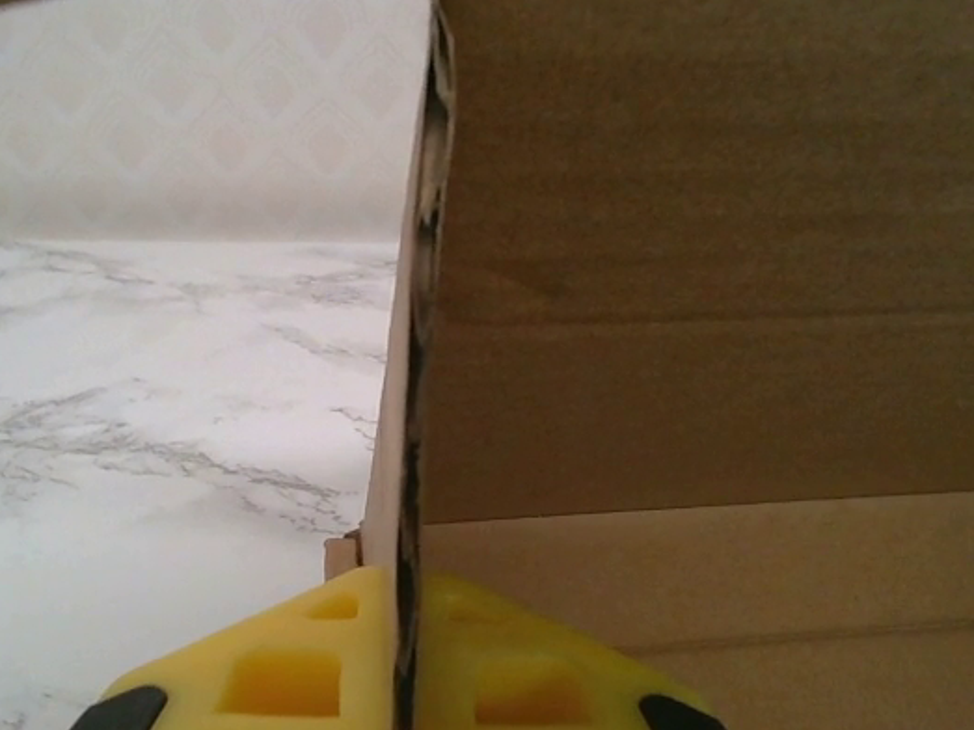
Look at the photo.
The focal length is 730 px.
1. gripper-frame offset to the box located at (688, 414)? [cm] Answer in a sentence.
Seen from the gripper's frame, the fingertips reach the box located at (688, 414) by moving 5.1 centimeters right, 0.3 centimeters up and 4.5 centimeters forward.
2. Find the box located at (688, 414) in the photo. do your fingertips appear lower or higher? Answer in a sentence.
In the photo, the fingertips appear lower than the box located at (688, 414).
